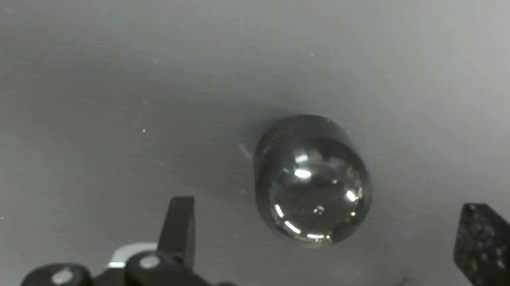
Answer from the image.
Edge to edge, the lid at 312,183 spans 5.1 cm.
As far as I can tell, the lid at 312,183 is 20.9 cm from the camera.
